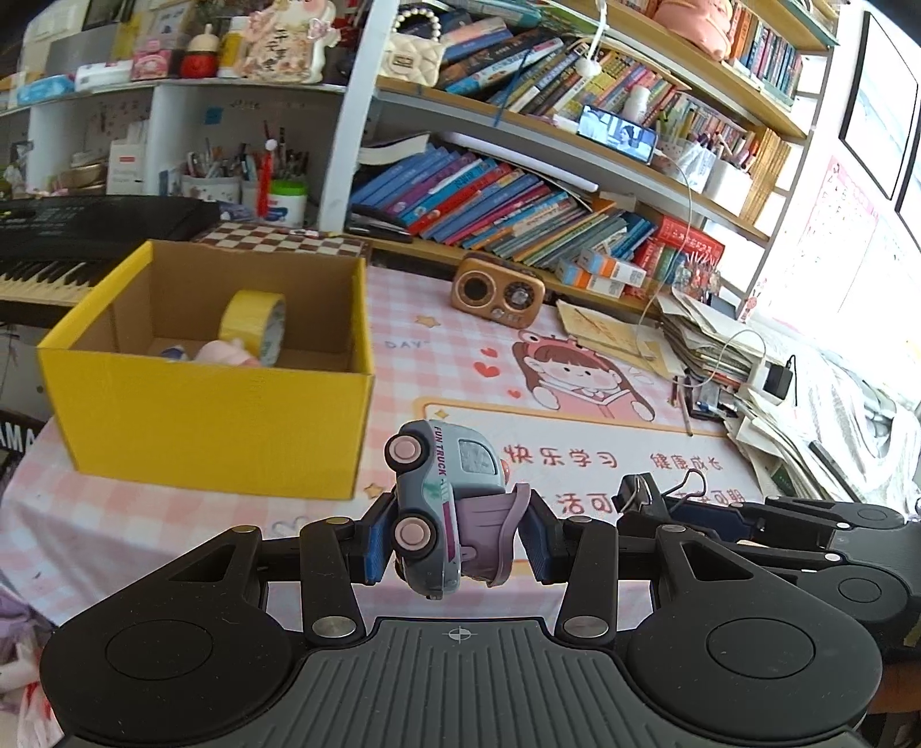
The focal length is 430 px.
If you crop this photo from the bottom edge upward, is the brown retro speaker the last of the two to be cut away, compared with the toy truck? yes
If this image loads line by line from the top down, which of the toy truck or the brown retro speaker appears on screen first? the brown retro speaker
